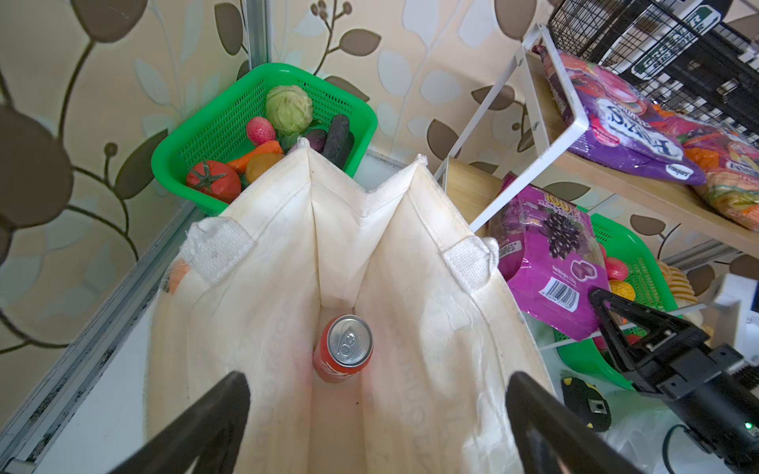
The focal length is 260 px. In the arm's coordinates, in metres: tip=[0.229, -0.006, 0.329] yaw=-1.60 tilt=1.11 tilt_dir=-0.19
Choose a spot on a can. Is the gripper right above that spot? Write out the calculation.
Can: at (346, 344)
Going straight down, the gripper lands at: (301, 425)
Gap right in the picture ~ 0.032 m
Gap up in the picture ~ 0.070 m
Picture right, in the arm's axes = (cos(yaw), sin(yaw)) = (cos(-1.60), sin(-1.60)) = (-0.029, -1.000)
Picture up, in the arm's axes = (-sin(yaw), cos(yaw)) = (1.000, -0.029)
Move = gap right * picture right + gap up * picture up = 0.032 * (-0.029, -1.000) + 0.070 * (1.000, -0.029) = (0.069, -0.034) m
Target = tip + move = (0.229, -0.006) + (0.069, -0.034) = (0.298, -0.040) m
Length of the move = sqrt(0.069**2 + (-0.034)**2) = 0.077 m
Lined up (within 0.02 m)? 0.077 >= 0.02, so no
